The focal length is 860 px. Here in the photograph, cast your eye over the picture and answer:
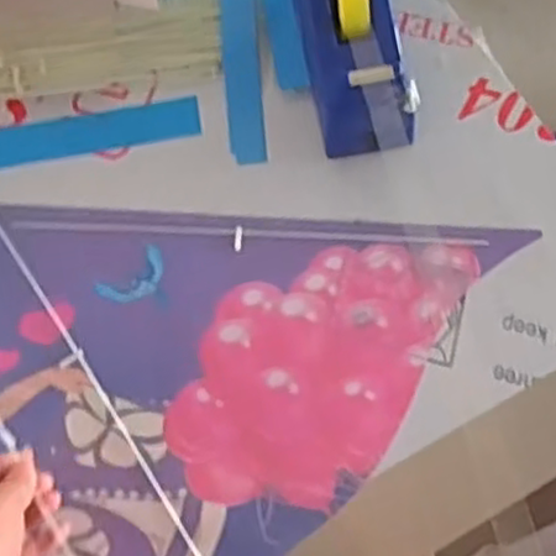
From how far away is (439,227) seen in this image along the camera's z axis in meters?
0.64

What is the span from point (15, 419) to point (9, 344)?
57mm

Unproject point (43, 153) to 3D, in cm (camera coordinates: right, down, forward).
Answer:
(-18.5, -9.9, 68.3)

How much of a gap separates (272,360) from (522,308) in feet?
0.59

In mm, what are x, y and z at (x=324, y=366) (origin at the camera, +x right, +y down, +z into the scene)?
(33, 60, 608)

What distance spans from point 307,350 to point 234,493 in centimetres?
10.6

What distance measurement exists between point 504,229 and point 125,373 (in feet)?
0.97

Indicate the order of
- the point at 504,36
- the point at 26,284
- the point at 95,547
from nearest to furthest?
the point at 95,547 → the point at 26,284 → the point at 504,36

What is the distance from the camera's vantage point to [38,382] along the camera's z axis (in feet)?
2.03

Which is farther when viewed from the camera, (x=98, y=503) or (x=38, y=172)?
(x=38, y=172)

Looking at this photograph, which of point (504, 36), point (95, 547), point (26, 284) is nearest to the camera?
point (95, 547)

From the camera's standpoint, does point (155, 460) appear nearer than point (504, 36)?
Yes

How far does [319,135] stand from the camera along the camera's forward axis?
67.2cm

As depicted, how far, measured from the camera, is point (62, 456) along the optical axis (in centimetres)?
59.6

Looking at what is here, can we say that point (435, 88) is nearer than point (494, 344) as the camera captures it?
No

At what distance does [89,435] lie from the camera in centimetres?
60.2

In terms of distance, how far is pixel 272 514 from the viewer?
0.57 m

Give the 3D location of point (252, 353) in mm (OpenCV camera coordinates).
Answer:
(-17, 52, 613)

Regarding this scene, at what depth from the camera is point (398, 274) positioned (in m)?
0.63

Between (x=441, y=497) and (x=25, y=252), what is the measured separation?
0.34m

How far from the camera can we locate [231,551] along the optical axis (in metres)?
0.57

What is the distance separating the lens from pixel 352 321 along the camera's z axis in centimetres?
61.8

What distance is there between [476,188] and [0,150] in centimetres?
37.6
